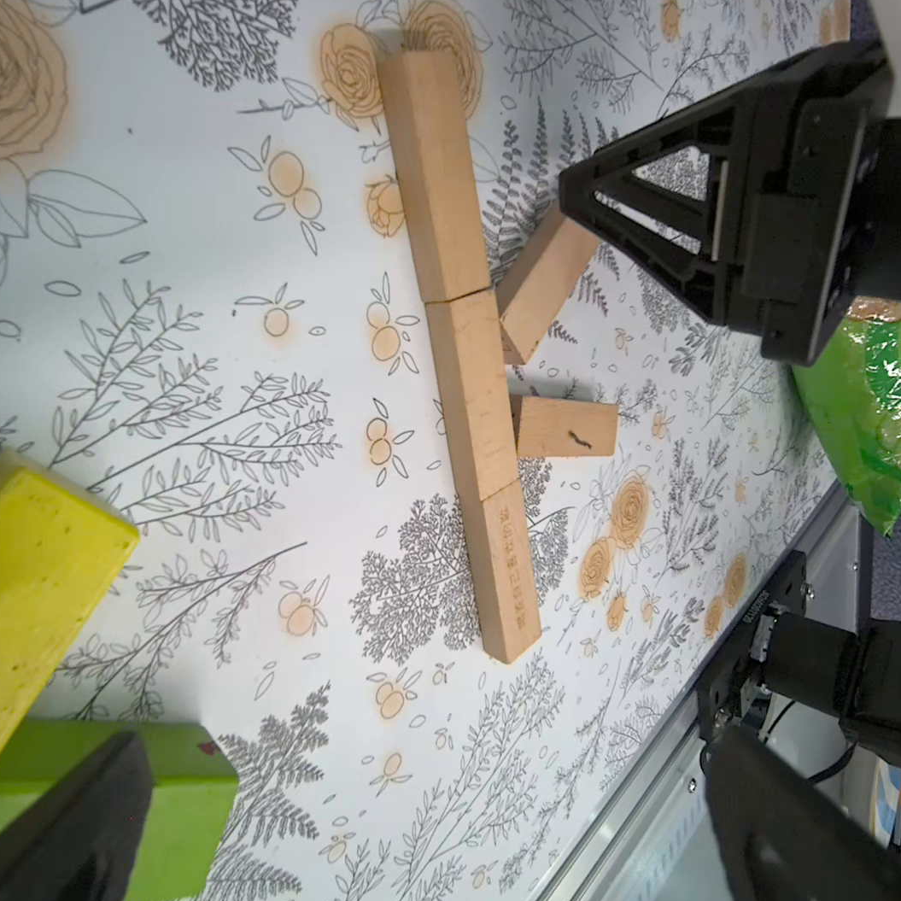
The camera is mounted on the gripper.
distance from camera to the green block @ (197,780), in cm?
14.8 centimeters
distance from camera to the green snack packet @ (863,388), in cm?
42.3 centimeters
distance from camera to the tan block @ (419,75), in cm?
18.7 centimeters
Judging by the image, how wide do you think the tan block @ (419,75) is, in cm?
2.7 centimeters
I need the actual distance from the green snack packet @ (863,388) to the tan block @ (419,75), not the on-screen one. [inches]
16.2 inches
